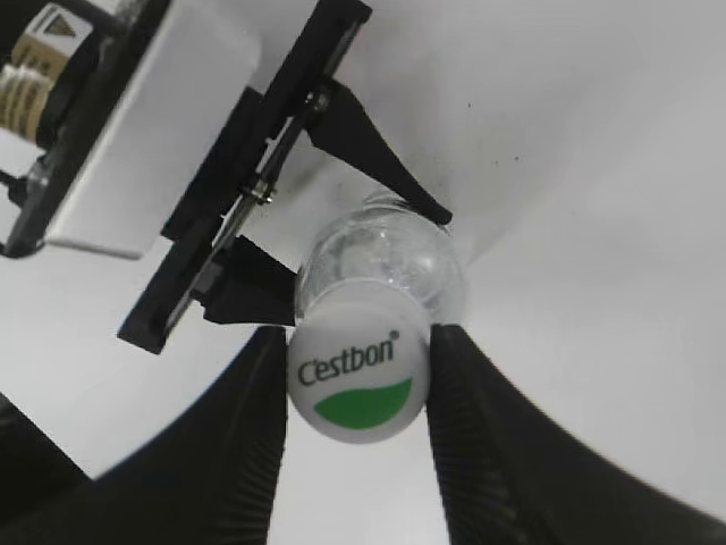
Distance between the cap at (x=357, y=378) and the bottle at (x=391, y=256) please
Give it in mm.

Roughly 43 millimetres.

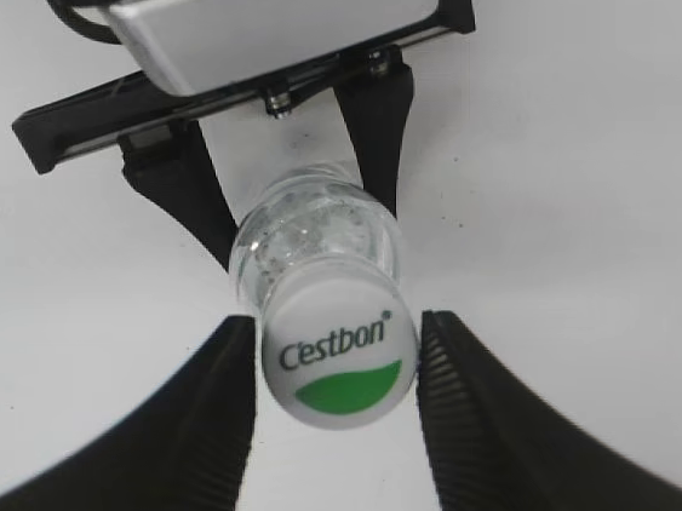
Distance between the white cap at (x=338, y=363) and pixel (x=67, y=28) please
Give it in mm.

Roughly 233 millimetres.

